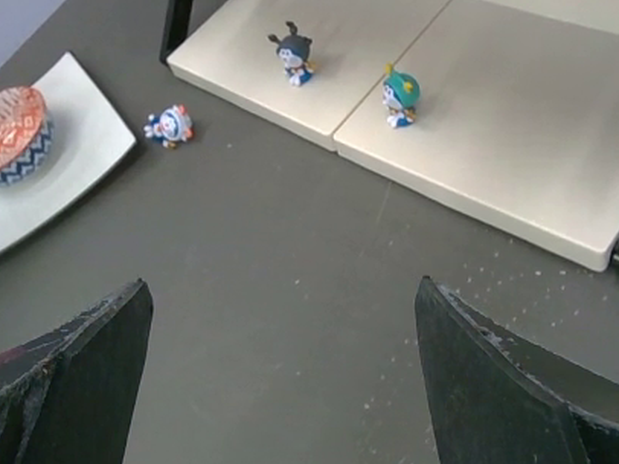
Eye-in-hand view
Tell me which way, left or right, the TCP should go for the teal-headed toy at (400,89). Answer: From what I can see, right.
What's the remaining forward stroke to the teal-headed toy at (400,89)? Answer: 28.1 centimeters along the approach axis.
